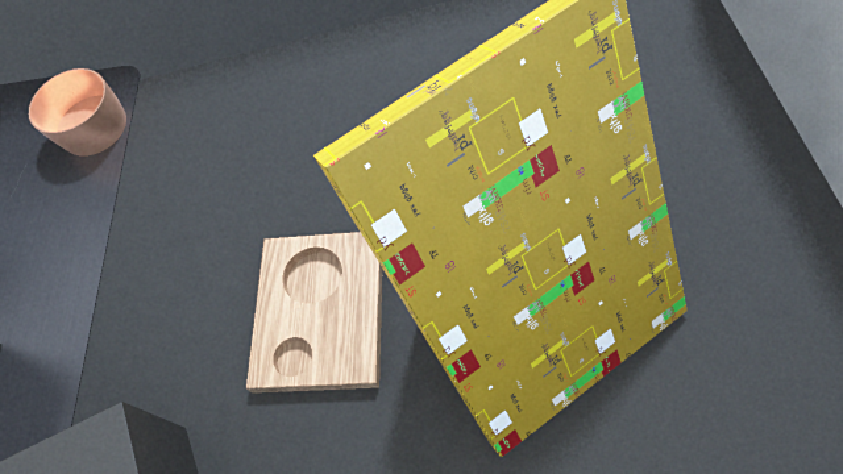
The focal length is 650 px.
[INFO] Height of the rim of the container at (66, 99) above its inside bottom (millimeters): 26
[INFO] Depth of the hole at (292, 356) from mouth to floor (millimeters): 7
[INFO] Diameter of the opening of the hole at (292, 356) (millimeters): 23
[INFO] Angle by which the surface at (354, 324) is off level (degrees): 0
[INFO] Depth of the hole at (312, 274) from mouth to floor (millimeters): 9
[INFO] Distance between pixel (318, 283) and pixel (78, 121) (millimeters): 238
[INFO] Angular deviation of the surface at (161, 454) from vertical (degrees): 0
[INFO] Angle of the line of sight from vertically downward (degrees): 28
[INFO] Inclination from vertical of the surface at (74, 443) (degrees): 90
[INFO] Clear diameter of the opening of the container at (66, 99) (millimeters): 54
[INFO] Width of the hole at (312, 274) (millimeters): 37
